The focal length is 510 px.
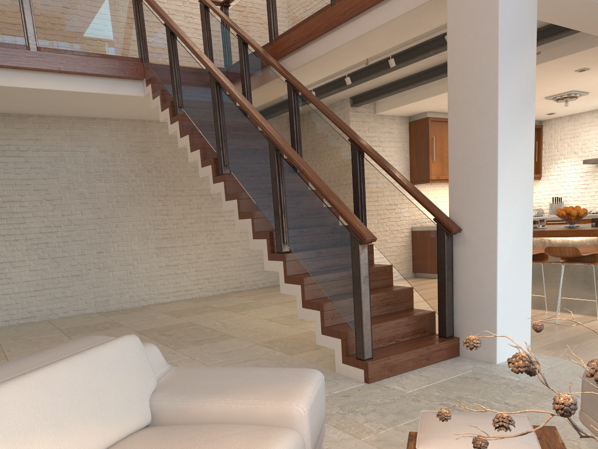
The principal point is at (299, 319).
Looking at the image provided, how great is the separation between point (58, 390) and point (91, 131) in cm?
683

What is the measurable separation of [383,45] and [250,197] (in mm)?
2092

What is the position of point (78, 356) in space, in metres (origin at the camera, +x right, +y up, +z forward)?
(-0.83, -0.14, 1.92)

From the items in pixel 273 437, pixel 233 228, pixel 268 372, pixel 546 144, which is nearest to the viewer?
pixel 273 437

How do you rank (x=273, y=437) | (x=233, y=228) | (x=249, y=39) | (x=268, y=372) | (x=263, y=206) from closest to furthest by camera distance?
(x=273, y=437) → (x=268, y=372) → (x=263, y=206) → (x=249, y=39) → (x=233, y=228)

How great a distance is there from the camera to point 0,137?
687cm

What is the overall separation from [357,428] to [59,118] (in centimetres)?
666

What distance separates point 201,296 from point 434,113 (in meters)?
5.02

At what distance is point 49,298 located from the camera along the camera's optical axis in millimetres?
7437

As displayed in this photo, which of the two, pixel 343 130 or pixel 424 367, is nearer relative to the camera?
pixel 424 367

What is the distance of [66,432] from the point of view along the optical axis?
1.74m

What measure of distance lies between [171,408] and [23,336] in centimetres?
509

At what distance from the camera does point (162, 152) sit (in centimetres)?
809

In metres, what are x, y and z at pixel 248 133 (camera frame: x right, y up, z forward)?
(-0.46, 1.68, 4.60)

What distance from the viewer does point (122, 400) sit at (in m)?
2.05

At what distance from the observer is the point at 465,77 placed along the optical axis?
147 inches

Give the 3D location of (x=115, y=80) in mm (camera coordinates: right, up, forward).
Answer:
(-2257, 2938, 6277)

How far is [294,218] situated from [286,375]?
2.21 m

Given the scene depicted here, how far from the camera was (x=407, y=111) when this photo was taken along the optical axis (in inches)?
331

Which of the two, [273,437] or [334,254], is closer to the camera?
[273,437]

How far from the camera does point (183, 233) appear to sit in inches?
332

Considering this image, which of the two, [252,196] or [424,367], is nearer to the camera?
[424,367]

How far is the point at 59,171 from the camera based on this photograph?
24.0 ft
